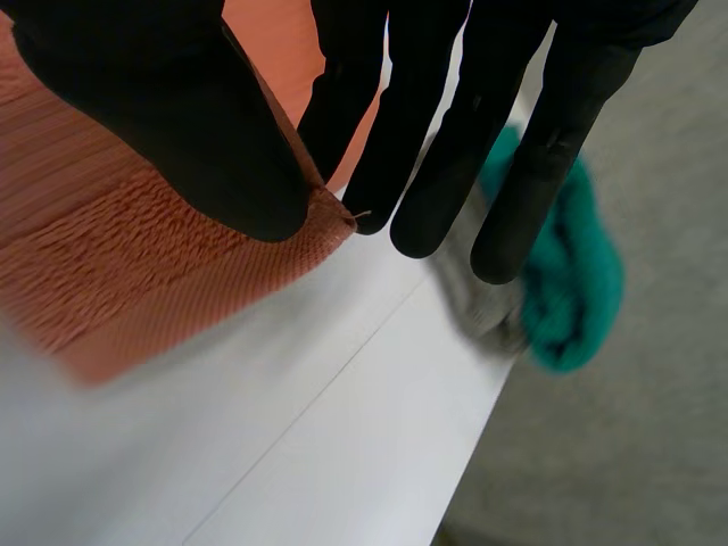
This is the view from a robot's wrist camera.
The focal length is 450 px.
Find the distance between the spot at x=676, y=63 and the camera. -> Approximately 21.4 inches.
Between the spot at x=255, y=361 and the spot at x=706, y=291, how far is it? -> Approximately 27.3 inches.
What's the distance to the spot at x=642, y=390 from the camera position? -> Approximately 30.1 inches.
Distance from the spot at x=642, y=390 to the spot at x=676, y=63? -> Approximately 20.5 inches.
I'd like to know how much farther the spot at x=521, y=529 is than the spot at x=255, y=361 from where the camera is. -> Approximately 34.9 inches.
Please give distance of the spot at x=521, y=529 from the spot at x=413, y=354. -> Approximately 41.7 inches.
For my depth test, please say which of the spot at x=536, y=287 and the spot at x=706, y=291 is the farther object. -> The spot at x=706, y=291.
